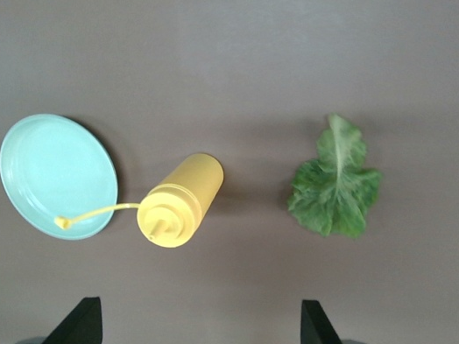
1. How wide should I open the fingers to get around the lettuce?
10.7 centimetres
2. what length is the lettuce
15.4 centimetres
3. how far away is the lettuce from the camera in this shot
44.3 centimetres
